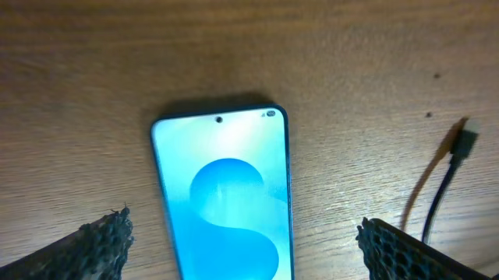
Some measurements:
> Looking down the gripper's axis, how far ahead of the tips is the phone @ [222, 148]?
5.2 centimeters
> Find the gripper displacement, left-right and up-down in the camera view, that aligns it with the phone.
Left: 1.4 centimeters and up: 0.7 centimeters
